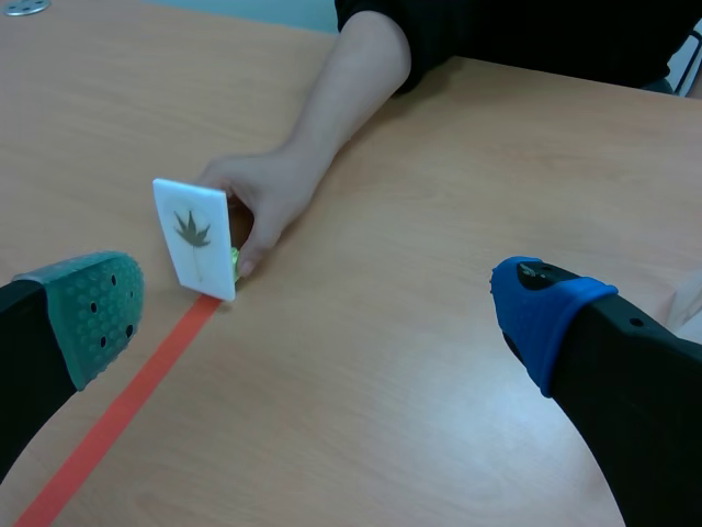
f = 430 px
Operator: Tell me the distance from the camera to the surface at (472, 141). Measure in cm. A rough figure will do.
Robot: 49
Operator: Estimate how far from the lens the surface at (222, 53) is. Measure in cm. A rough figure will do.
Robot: 63
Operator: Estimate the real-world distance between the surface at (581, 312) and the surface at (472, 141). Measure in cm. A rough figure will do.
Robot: 44
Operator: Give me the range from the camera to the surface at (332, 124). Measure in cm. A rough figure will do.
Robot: 40
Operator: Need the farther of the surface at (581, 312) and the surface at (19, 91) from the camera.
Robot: surface at (19, 91)
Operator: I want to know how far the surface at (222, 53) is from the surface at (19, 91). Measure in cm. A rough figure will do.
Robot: 28
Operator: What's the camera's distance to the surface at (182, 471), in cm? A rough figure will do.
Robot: 28
